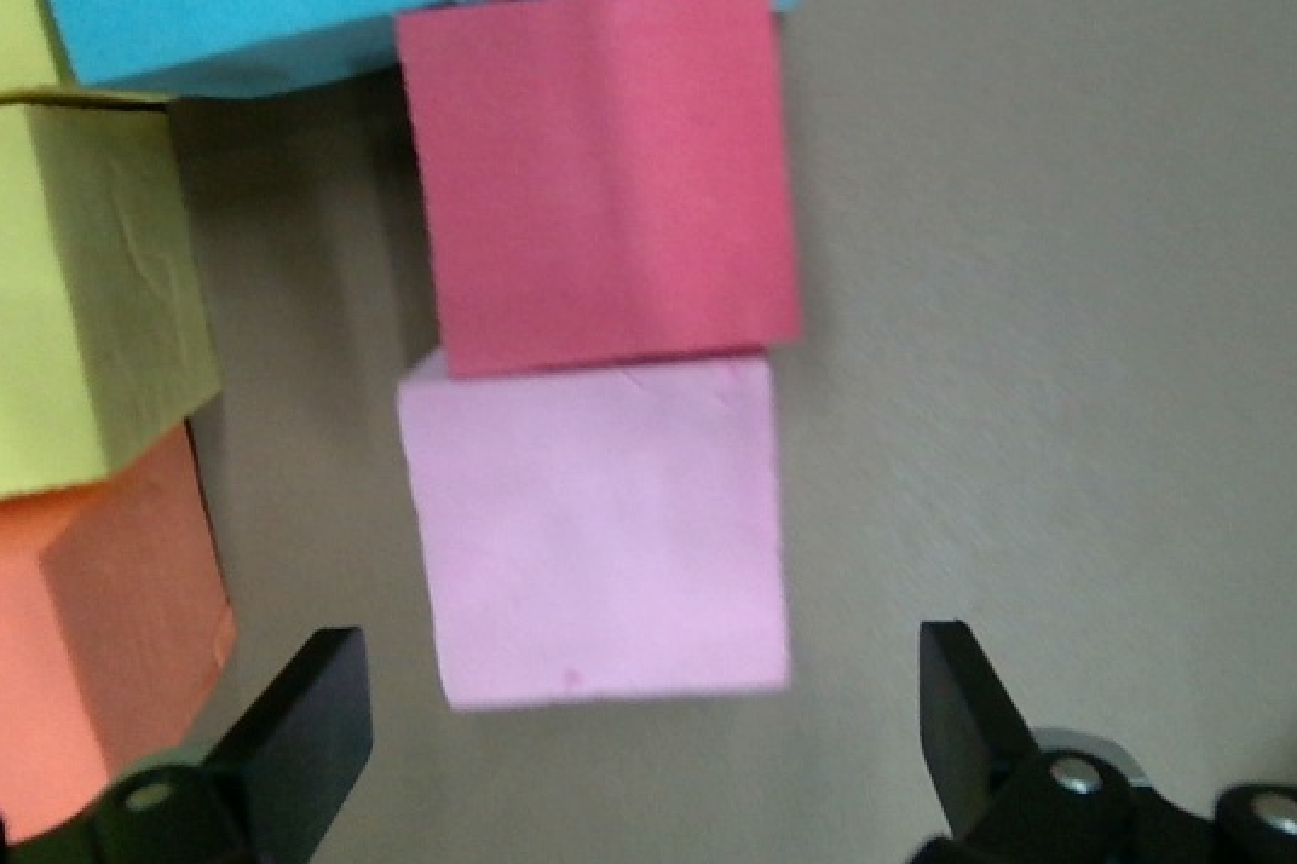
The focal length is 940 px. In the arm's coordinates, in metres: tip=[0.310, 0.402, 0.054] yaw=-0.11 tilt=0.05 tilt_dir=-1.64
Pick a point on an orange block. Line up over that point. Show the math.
Orange block: at (76, 640)
Going straight down, the gripper lands at: (646, 628)
Error right in the image ≈ -0.101 m
Error up in the image ≈ 0.000 m
Image right, in the arm's axes = (cos(yaw), sin(yaw)) = (cos(-0.11), sin(-0.11)) = (0.994, -0.110)
Image up, in the arm's axes = (-sin(yaw), cos(yaw)) = (0.110, 0.994)
Move = error right × image right + error up × image up = -0.101 × (0.994, -0.110) + 0.000 × (0.110, 0.994) = (-0.100, 0.011) m
Goal = tip + move = (0.310, 0.402) + (-0.100, 0.011) = (0.210, 0.413) m
Length of the move = √((-0.100)² + 0.011²) = 0.101 m
Already lined up (within 0.02 m)? 0.101 ≥ 0.02, so no
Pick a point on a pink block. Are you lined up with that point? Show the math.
Pink block: at (591, 521)
Going straight down, the gripper lands at: (646, 628)
Error right in the image ≈ -0.008 m
Error up in the image ≈ 0.020 m
Image right, in the arm's axes = (cos(yaw), sin(yaw)) = (cos(-0.11), sin(-0.11)) = (0.994, -0.110)
Image up, in the arm's axes = (-sin(yaw), cos(yaw)) = (0.110, 0.994)
Move = error right × image right + error up × image up = -0.008 × (0.994, -0.110) + 0.020 × (0.110, 0.994) = (-0.006, 0.021) m
Goal = tip + move = (0.310, 0.402) + (-0.006, 0.021) = (0.304, 0.423) m
Length of the move = √((-0.006)² + 0.021²) = 0.022 m
Lined up (within 0.02 m)? 0.022 ≥ 0.02, so no
